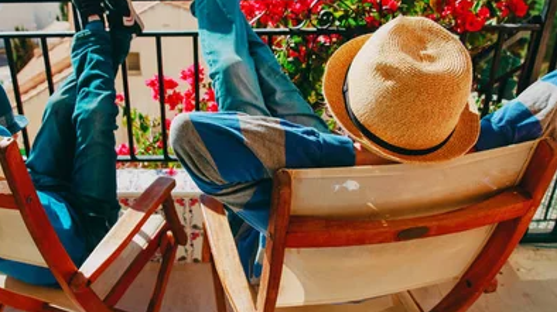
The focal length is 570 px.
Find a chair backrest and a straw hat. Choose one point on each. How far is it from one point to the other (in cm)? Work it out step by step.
Chair backrest: at (388, 225), depth ≈ 85.0 cm
Straw hat: at (405, 92), depth ≈ 85.7 cm
Difference in the image plane ≈ 20.1 cm
Depth difference = 85.7 - 85.0 = 0.7 cm
Straight-line distance = √(difference in the image plane² + depth difference²) = √(20.1² + 0.7²) = 20.1 cm
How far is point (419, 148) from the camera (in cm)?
87.2
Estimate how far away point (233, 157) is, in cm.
82.4
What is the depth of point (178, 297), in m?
1.659
